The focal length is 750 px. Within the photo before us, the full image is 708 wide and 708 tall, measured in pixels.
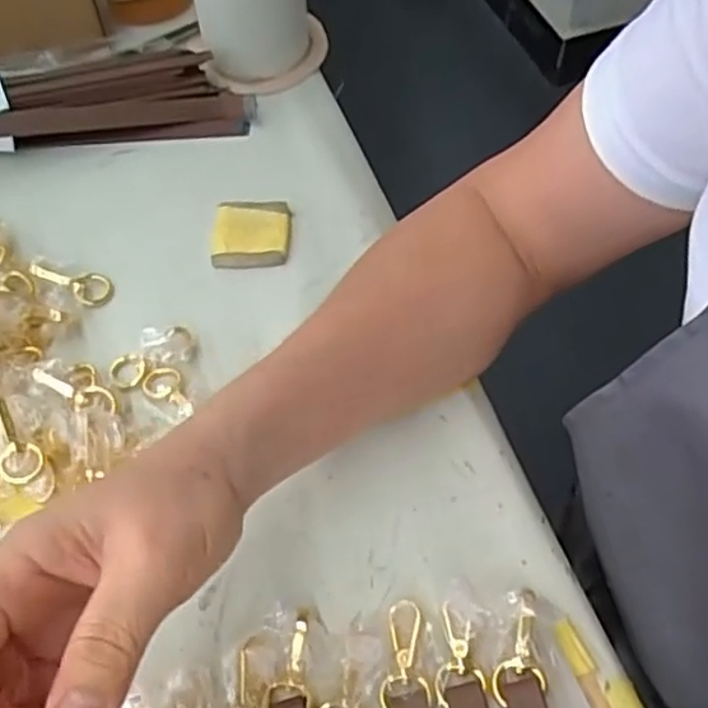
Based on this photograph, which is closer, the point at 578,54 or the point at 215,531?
the point at 215,531

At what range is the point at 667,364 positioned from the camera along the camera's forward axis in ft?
0.936

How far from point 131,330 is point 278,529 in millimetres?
267

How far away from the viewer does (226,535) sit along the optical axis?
263 millimetres

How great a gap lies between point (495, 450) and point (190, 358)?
0.175m

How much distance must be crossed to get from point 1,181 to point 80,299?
148 mm

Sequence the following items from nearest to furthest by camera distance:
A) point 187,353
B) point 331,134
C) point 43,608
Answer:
point 43,608 < point 187,353 < point 331,134

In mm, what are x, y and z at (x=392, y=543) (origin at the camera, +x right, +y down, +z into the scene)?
(19, 91, 353)

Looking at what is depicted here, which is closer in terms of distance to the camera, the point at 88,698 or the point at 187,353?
the point at 88,698

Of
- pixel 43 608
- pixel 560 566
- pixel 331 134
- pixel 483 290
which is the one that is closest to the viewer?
pixel 43 608

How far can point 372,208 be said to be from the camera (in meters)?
0.502

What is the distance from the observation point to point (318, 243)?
47.6 cm

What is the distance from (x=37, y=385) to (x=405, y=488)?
7.78 inches

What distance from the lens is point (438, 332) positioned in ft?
1.190

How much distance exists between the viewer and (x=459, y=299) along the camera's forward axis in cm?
36.8

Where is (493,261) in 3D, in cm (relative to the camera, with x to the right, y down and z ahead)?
(6.9, -4.5, 37.8)

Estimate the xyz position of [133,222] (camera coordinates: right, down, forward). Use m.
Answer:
(-0.162, -0.095, 0.553)

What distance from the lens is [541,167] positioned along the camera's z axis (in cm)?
36.2

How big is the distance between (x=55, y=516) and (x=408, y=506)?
0.173 metres

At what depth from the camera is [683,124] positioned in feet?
0.962

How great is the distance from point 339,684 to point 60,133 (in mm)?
417

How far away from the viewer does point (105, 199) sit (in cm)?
54.9
